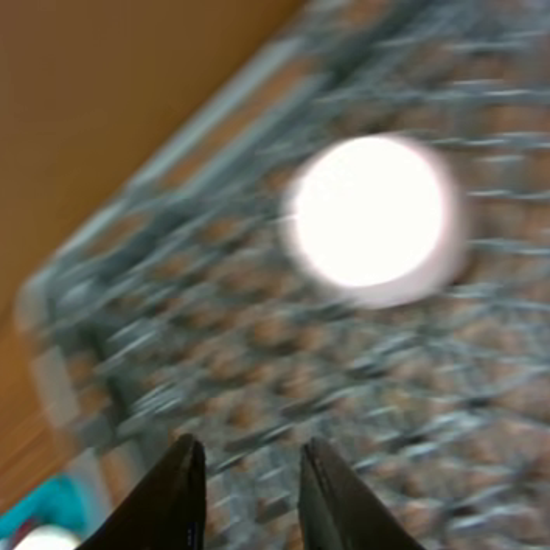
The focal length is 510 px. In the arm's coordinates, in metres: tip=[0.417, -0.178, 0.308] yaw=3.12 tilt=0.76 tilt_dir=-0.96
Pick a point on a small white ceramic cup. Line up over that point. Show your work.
Small white ceramic cup: at (373, 224)
Going straight down, the gripper lands at: (460, 390)
Gap right in the image ≈ -0.034 m
Gap up in the image ≈ 0.103 m
Image right, in the arm's axes = (cos(yaw), sin(yaw)) = (cos(3.12), sin(3.12)) = (-1.000, 0.022)
Image up, in the arm's axes = (-sin(yaw), cos(yaw)) = (-0.022, -1.000)
Move = gap right * image right + gap up * image up = -0.034 * (-1.000, 0.022) + 0.103 * (-0.022, -1.000) = (0.032, -0.104) m
Goal = tip + move = (0.417, -0.178) + (0.032, -0.104) = (0.449, -0.282) m
Length of the move = sqrt(0.032^2 + (-0.104)^2) = 0.109 m
Lined up already (within 0.02 m)? 0.109 >= 0.02, so no
